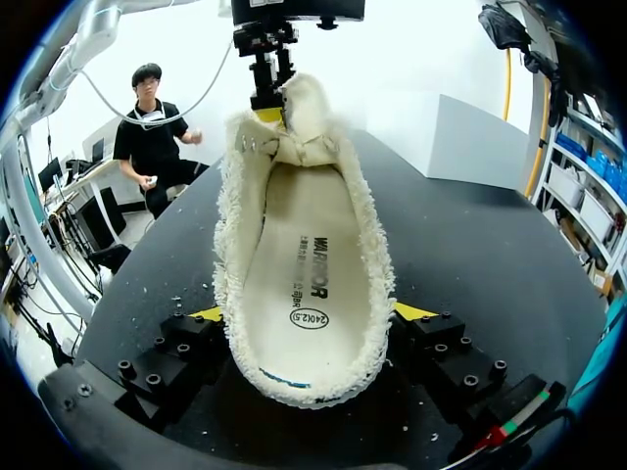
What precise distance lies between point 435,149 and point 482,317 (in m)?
0.258

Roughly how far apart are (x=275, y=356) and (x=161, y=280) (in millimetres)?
122

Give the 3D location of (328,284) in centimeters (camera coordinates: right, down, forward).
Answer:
(0.7, 2.9, 11.2)

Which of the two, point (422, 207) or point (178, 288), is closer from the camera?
point (178, 288)

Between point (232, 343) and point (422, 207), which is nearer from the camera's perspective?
point (232, 343)

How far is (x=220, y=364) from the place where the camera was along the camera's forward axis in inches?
2.98

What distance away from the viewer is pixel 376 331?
2.98 inches

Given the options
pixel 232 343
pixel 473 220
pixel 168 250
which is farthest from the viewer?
pixel 473 220

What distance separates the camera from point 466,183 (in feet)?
0.944

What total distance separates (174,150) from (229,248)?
1290mm

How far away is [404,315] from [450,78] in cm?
157.9

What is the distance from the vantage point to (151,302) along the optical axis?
11.4 centimetres

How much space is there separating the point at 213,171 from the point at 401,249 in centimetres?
31.4

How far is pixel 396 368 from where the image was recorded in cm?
8.7

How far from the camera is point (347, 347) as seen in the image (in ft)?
0.274

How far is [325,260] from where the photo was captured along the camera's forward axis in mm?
123

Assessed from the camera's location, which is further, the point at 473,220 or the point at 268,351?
the point at 473,220

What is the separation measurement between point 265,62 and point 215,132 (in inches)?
56.93

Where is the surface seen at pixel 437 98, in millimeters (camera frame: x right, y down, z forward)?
(178, -196, 215)

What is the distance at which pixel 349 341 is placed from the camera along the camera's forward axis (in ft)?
0.283

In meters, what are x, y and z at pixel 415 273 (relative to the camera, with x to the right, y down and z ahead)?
(0.077, 0.031, 0.142)

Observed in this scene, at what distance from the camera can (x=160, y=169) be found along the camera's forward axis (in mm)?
914

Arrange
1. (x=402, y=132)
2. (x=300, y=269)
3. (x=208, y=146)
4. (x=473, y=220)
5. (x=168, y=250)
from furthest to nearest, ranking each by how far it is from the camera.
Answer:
(x=208, y=146), (x=402, y=132), (x=473, y=220), (x=168, y=250), (x=300, y=269)
